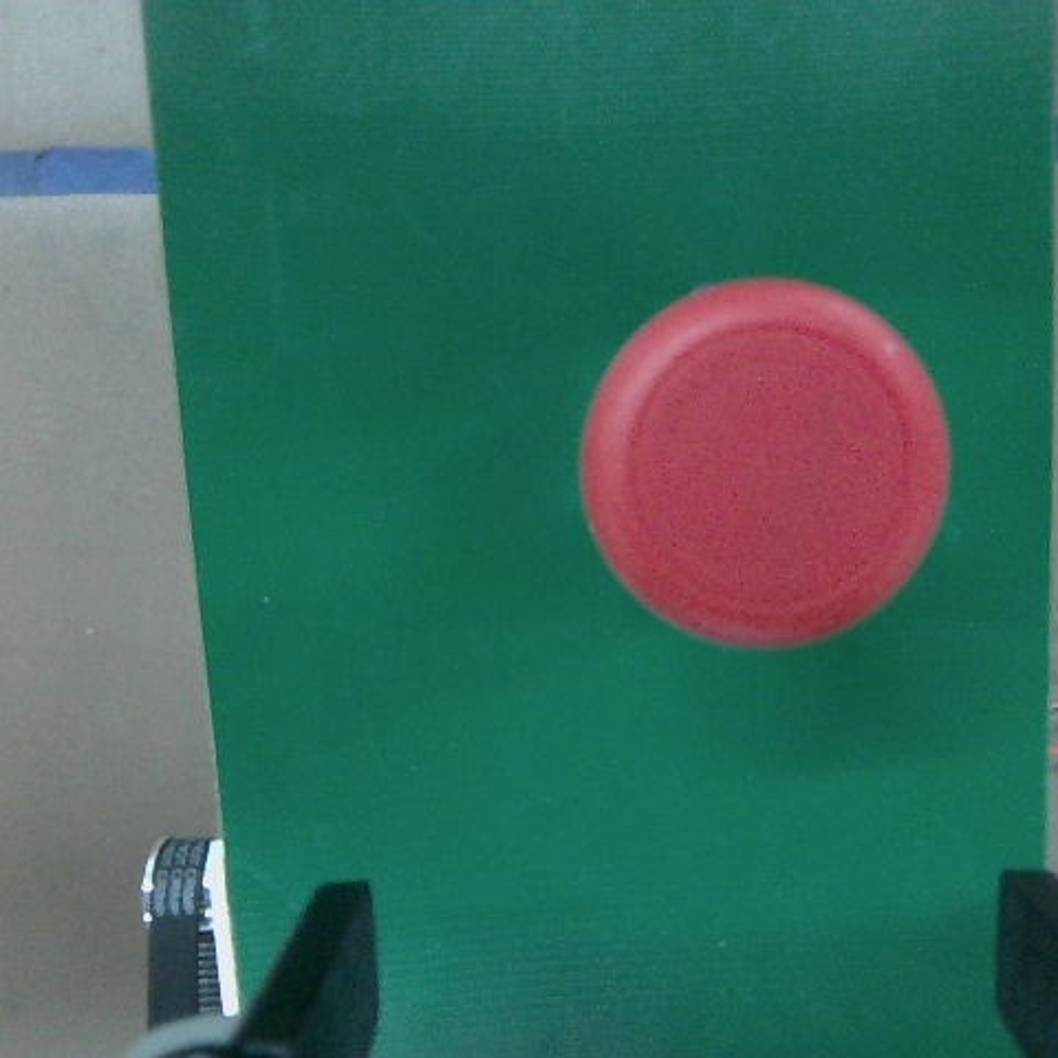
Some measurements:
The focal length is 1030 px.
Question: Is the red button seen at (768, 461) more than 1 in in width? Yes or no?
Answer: Yes.

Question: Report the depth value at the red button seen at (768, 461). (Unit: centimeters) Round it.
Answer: 16 cm.

